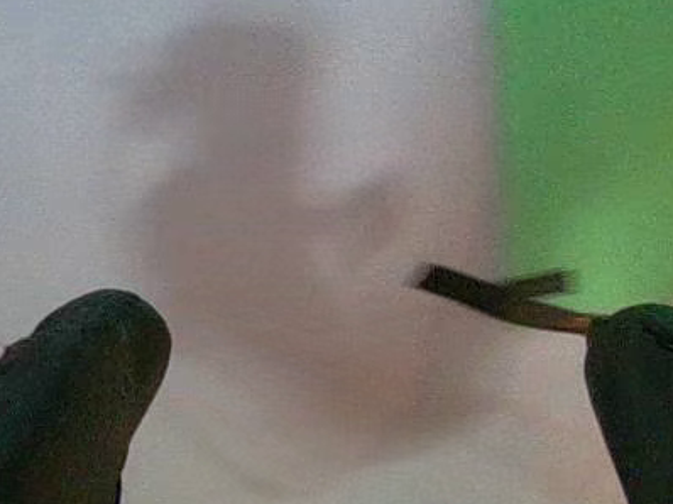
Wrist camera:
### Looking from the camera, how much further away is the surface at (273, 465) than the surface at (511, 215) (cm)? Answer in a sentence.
I'd say 12 cm.

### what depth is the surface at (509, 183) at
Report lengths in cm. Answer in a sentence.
The surface at (509, 183) sits about 28 cm away.

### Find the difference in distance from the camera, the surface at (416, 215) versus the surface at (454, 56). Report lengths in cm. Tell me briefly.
Just about 5 cm.

